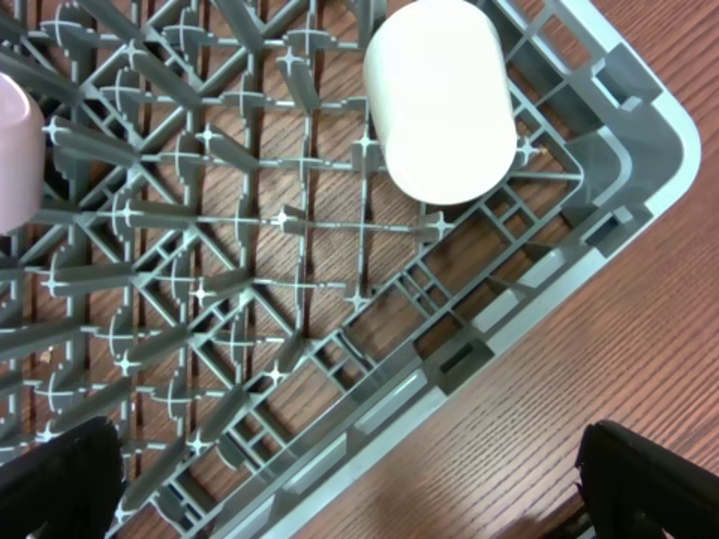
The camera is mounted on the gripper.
Can you see if the small white cup at [436, 77] is left of the fingertips?
Nope.

vertical distance from gripper axis to the small white cup at [436, 77] (end-effector frame)? No need to be exact.
Up: 6 centimeters.

In this picture, how far from the camera is the small white cup at [436, 77]? No need to be exact.
21 centimeters.

